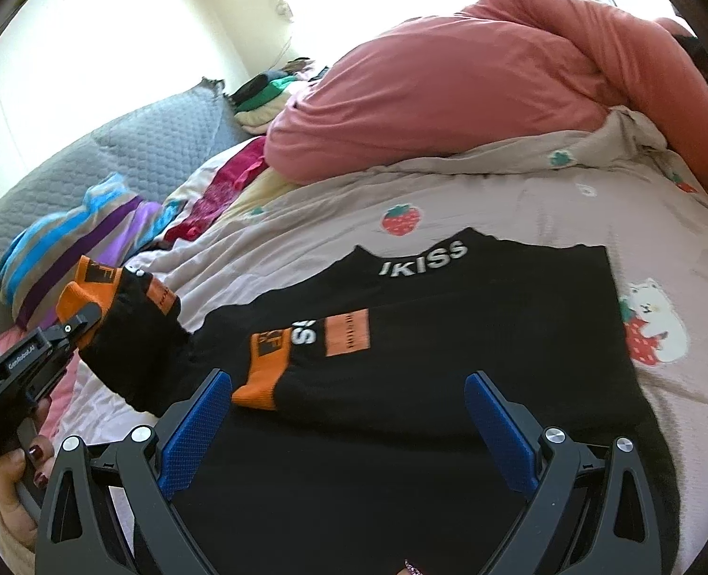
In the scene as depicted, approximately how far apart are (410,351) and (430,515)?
129mm

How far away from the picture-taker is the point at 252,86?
1442 mm

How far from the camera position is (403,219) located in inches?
15.21

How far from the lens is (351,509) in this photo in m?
0.145

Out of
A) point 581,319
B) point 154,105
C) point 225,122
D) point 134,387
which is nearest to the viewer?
point 581,319

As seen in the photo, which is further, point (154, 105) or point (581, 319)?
point (154, 105)

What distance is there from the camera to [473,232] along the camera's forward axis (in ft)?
0.956

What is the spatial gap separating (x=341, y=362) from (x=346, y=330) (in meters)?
0.035

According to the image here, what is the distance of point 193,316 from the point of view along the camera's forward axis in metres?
0.411

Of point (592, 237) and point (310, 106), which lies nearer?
point (592, 237)

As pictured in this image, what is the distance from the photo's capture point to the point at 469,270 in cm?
26.3

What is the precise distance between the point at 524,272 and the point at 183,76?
2.279m

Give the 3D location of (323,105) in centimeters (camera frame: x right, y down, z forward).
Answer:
(-5.5, -34.2, 46.4)

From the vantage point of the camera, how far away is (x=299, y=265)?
39.5 cm

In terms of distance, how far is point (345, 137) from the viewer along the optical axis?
459 mm

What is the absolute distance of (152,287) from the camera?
21.6cm

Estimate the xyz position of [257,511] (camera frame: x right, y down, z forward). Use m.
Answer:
(-0.067, 0.158, 0.151)

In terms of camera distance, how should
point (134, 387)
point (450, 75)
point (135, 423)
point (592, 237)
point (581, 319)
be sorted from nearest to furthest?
point (581, 319) → point (134, 387) → point (592, 237) → point (135, 423) → point (450, 75)

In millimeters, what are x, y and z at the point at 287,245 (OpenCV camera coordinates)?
(-101, -65, 435)

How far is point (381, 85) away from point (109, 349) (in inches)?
19.67

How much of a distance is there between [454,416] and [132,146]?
1403mm

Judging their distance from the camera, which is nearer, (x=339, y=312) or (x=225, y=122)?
(x=339, y=312)

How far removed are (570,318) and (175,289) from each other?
0.597m
